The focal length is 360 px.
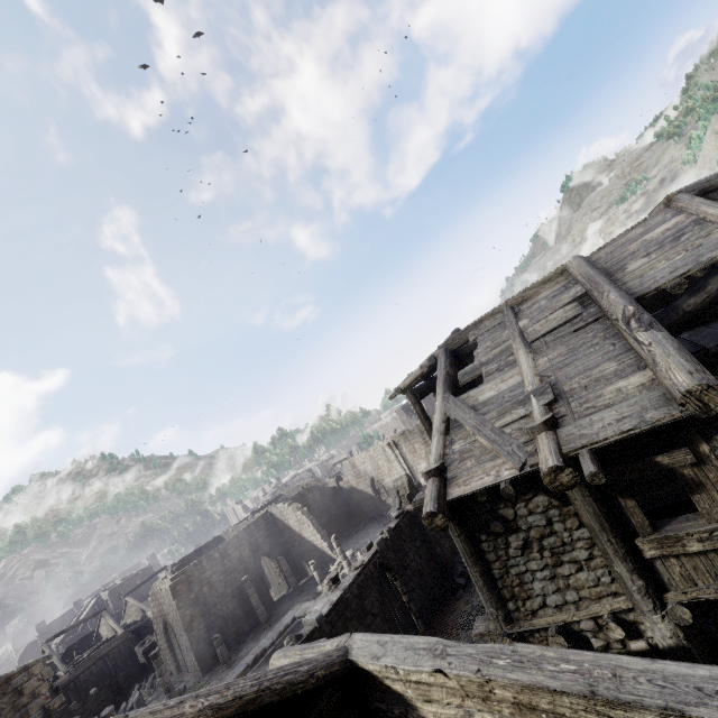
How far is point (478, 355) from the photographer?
10.4 m

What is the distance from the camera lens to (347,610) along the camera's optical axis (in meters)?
13.6

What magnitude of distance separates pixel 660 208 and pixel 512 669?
11192 mm

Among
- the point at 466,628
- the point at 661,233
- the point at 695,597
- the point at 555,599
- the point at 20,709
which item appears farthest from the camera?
the point at 20,709

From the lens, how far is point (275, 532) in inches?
1350

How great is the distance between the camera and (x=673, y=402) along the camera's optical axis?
530 centimetres

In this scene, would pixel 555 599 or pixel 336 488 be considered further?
pixel 336 488

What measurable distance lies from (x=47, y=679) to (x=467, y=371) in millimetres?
23111

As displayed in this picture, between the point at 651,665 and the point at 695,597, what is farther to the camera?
the point at 695,597

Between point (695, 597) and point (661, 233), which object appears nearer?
point (695, 597)

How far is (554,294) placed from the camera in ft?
31.9

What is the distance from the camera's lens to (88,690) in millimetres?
31797

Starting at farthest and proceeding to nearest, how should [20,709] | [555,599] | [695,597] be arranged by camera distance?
[20,709], [555,599], [695,597]

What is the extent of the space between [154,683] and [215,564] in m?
9.50

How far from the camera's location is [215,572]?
95.5ft

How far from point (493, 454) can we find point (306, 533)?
1168 inches

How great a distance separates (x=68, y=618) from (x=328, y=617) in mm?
73977

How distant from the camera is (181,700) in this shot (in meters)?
3.64

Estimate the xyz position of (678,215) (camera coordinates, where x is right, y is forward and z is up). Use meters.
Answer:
(7.38, 8.30, 3.31)

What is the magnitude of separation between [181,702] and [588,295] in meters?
10.1

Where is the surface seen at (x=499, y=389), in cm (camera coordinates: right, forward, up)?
(335, 854, -73)

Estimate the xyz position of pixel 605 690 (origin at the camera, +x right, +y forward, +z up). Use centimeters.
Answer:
(179, 262, -242)

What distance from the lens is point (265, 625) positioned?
27.0 metres
